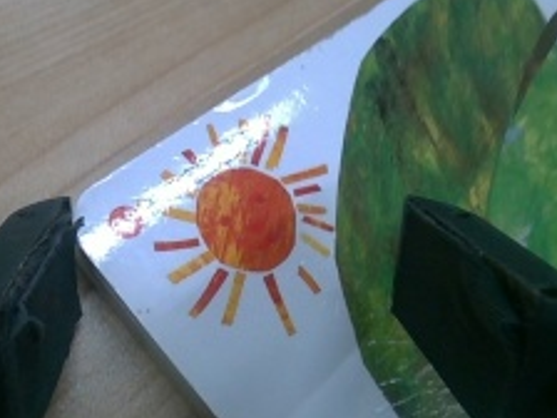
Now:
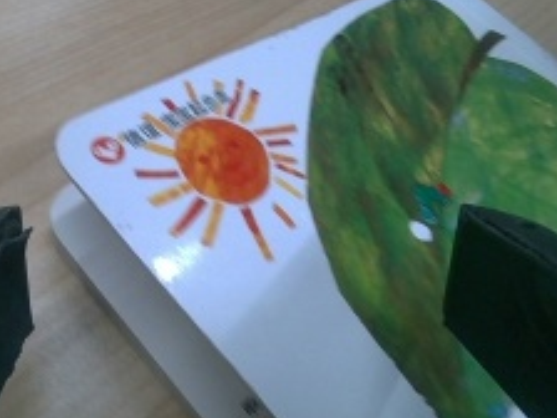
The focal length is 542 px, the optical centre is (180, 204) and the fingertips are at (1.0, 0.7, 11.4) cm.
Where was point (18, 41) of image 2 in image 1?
[26, 5]
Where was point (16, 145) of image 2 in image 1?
[25, 133]
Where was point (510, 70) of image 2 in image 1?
out of view
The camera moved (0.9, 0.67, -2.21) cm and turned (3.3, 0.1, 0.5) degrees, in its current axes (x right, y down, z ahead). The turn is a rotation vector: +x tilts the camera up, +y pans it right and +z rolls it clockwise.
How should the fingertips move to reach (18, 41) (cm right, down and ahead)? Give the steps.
In image 1: (26, 5)
Lens distortion: small
Corrected for the turn = (26, 5) rotated by (-3.3, -0.1, -0.5) degrees = (26, 41)
Parallax in x = 26 - 18 = 8 px, too small to triangulate
Depth ≈ 16.4 cm
Right of the camera = (x - centre x) × depth / focal length = (18 - 180) × 16.4 / 542 = -4.9 cm
Down from the camera = (y - centre y) × depth / focal length = (41 - 204) × 16.4 / 542 = -4.9 cm
Offset = (right, down, depth) - fingertips = (-4.9, -4.9, 16.4) - (1.0, 0.7, 11.4) = (-5.9, -5.6, 5.0) cm
Between the fingers? no
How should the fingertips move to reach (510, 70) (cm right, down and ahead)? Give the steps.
In image 1: out of view, so can't triangulate
Depth ≈ 17.6 cm
Right of the camera ≈ 10.9 cm
Down from the camera ≈ -4.4 cm
Offset = (right, down, depth) - fingertips = (10.9, -4.4, 17.6) - (1.0, 0.7, 11.4) = (9.9, -5.1, 6.2) cm
Between the fingers? no
